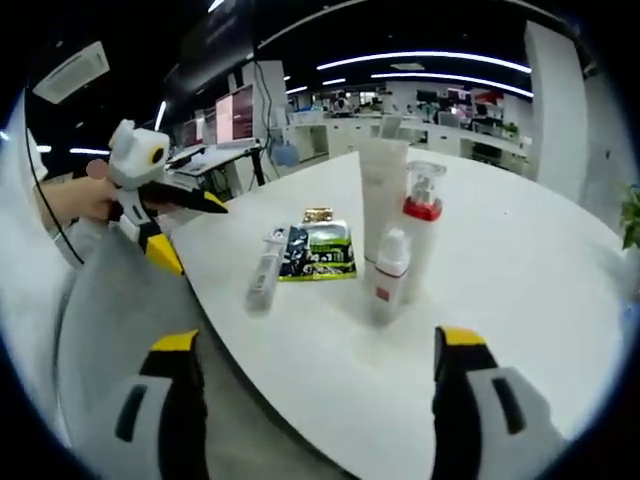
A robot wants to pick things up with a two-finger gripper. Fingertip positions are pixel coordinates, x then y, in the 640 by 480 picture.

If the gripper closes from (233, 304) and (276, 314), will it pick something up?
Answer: No

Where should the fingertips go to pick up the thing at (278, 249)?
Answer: [[256, 263], [286, 293]]

